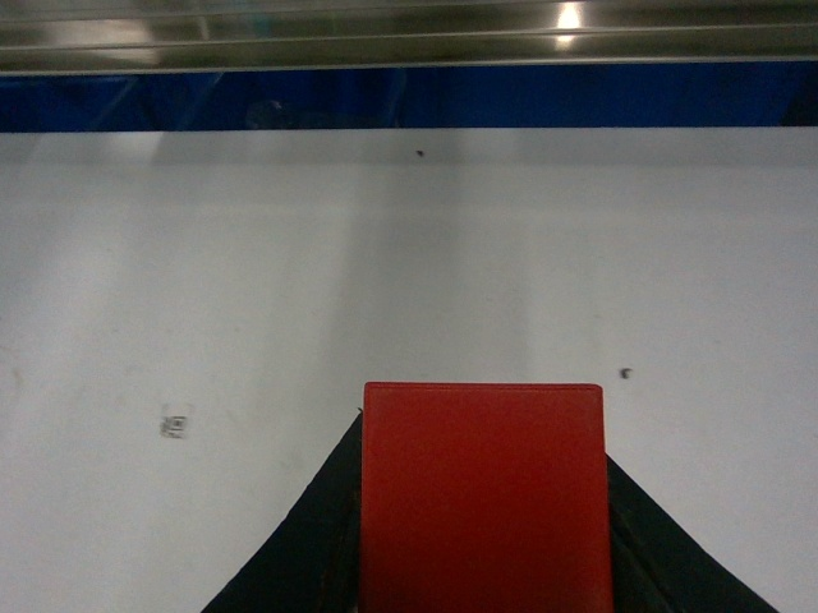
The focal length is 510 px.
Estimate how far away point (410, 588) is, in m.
0.070
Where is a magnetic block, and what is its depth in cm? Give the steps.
Location: (483, 494)
Edge pixels: (362, 498), (606, 498)
Apparent span = 606 - 362 = 244 px
Real span ≈ 3.4 cm
Depth = focal length × real span / apparent span = 510 × 3.4 / 244 = 7.1 cm
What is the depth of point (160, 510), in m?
0.261
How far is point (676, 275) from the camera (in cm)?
29.8
